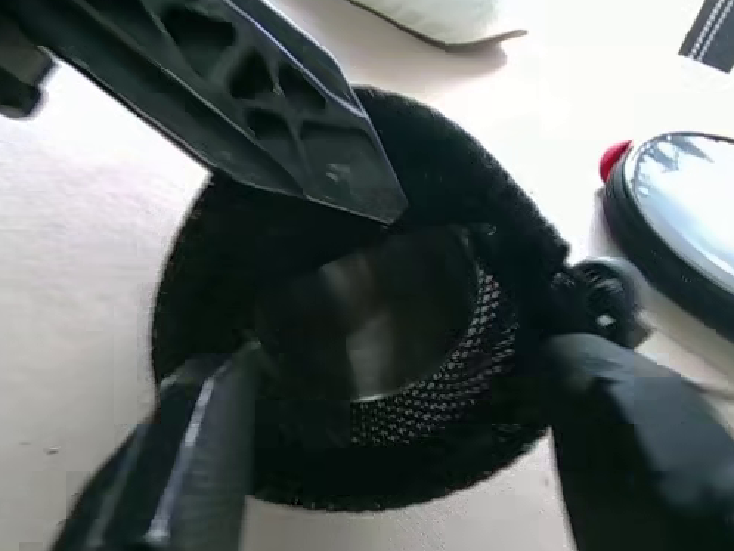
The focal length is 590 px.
What distance separates the point at (387, 207) from the camera, in m? Format: JSON
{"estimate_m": 0.109}
Quick one: the point at (81, 398) or the point at (272, 195), which is farther out from the camera? Format: JSON
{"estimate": "point at (81, 398)"}
Where along the depth axis is the point at (173, 423), counting from the camera, in m? Format: JSON
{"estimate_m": 0.067}
whats closer to the camera the point at (429, 73) or the point at (709, 282)
Format: JSON
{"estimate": "point at (709, 282)"}
The point at (362, 5) — depth, in m? Format: JSON
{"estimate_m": 0.395}
In three-dimensional space, how far apart are the point at (387, 207) and the point at (173, 423), in m? Format: JSON
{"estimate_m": 0.057}
Roughly how far is the point at (362, 5) from the point at (429, 73) in the actual scene, in m? Format: JSON
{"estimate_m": 0.089}
